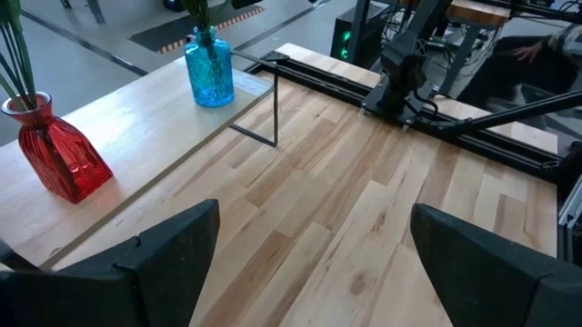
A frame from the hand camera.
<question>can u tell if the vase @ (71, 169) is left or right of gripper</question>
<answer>left</answer>
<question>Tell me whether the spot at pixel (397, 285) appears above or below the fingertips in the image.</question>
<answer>below</answer>
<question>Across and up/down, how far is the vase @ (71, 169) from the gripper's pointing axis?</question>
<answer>9.6 inches to the left, 2.1 inches down</answer>
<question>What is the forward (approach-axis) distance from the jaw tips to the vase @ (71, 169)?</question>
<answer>7.4 inches</answer>
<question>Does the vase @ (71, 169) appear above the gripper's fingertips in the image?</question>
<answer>yes</answer>
